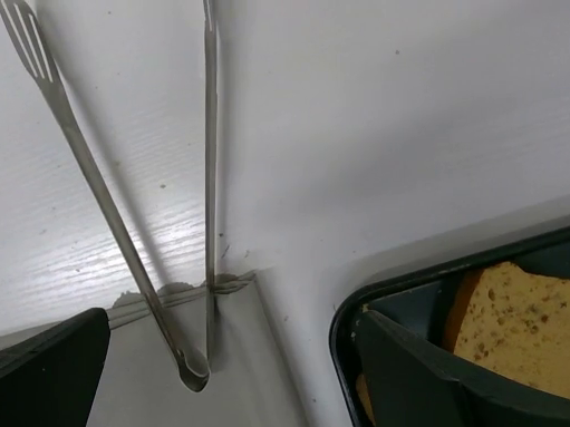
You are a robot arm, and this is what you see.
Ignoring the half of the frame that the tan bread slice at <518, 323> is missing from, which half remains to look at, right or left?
Right
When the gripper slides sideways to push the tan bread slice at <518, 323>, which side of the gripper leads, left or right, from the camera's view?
Right
